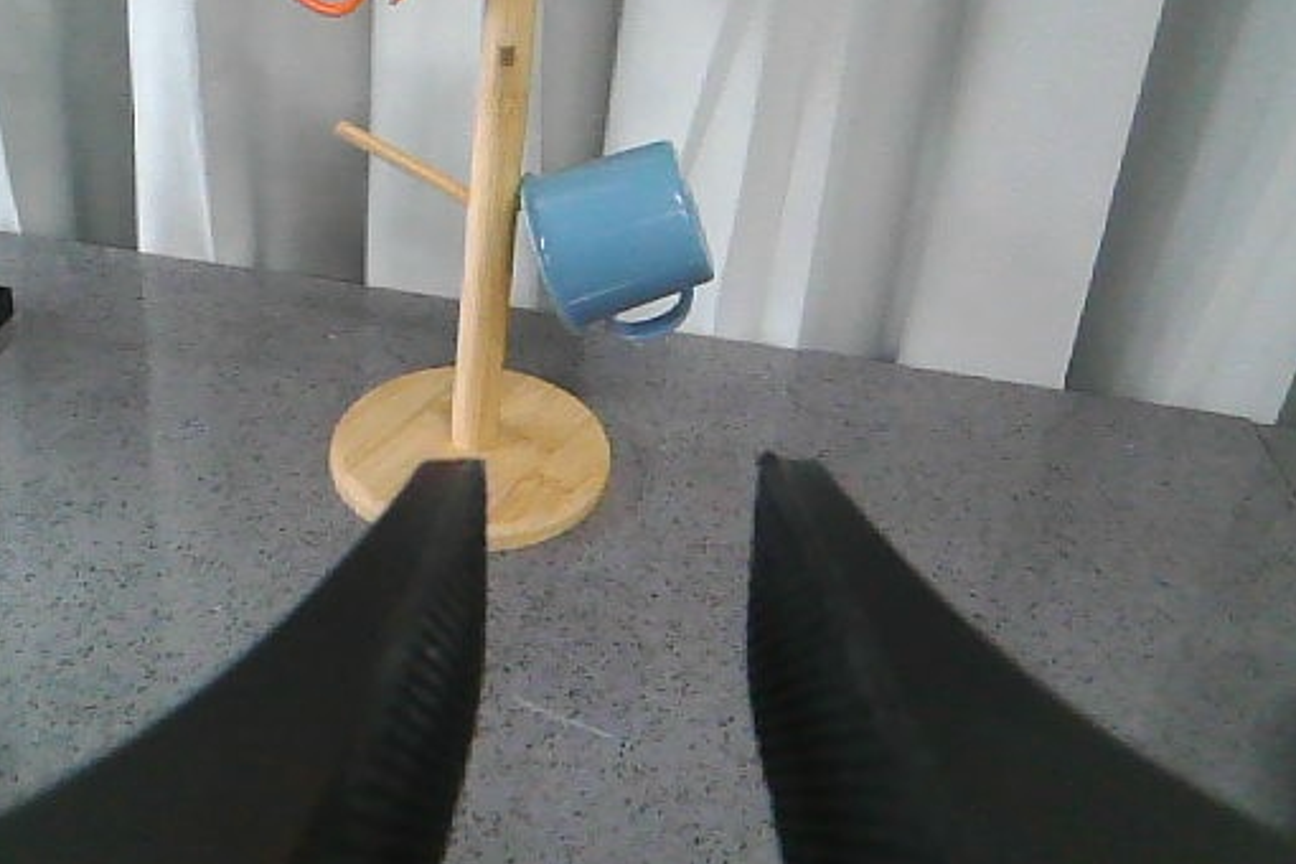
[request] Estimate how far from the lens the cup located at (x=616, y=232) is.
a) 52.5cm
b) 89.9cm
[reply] a) 52.5cm
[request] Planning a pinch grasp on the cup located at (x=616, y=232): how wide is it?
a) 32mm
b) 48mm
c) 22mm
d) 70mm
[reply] d) 70mm
